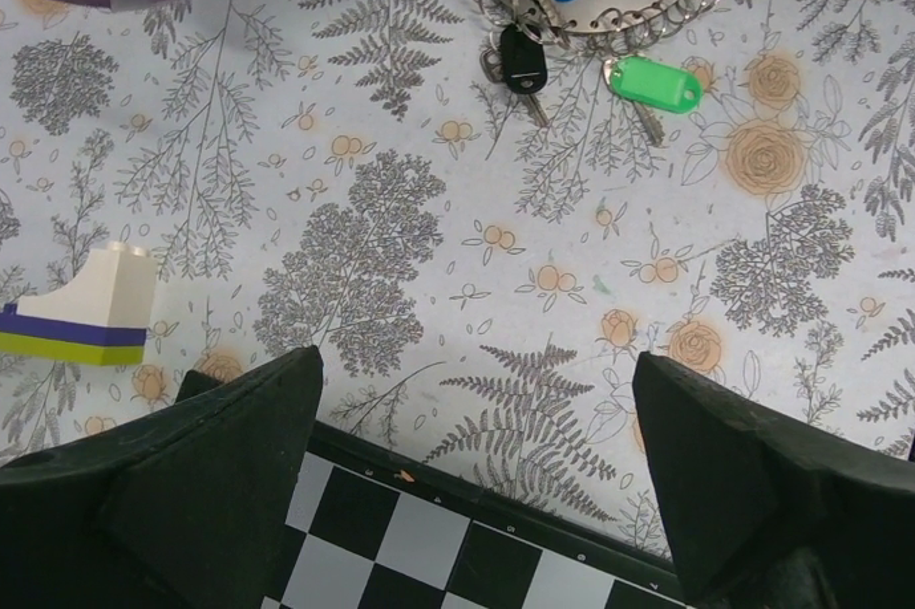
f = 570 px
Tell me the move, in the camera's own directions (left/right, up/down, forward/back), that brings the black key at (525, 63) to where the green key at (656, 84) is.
Right by 0.068 m, down by 0.010 m, forward by 0.001 m

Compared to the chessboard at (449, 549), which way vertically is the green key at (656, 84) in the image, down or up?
Up

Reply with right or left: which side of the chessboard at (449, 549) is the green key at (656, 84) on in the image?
Right

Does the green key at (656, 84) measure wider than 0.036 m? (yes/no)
No

